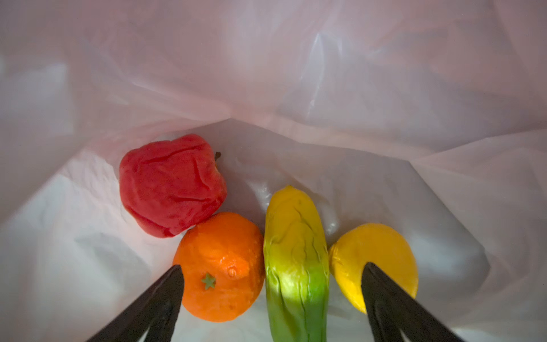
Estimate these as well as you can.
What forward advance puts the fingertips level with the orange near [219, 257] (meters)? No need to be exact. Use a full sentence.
To be level with the orange near [219, 257], the gripper must still advance 0.02 m.
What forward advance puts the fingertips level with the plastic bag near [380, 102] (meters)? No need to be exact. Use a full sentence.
To be level with the plastic bag near [380, 102], the gripper must still advance 0.11 m.
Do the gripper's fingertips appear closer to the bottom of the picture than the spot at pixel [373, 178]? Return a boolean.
True.
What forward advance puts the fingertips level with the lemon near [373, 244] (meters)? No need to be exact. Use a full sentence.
To be level with the lemon near [373, 244], the gripper must still advance 0.03 m.
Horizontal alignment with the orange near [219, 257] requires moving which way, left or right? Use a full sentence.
The side of the gripper that the orange near [219, 257] is on is the left.
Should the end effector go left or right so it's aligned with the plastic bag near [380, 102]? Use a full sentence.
To center on the plastic bag near [380, 102], the arm must translate right.
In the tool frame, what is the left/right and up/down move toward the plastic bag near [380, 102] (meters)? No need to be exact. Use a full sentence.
In the gripper frame, pointing the fingers straight at the plastic bag near [380, 102] calls for a shift of 0.09 m to the right and 0.06 m up.
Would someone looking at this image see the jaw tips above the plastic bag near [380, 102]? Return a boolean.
False.
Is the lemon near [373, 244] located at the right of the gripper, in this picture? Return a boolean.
true
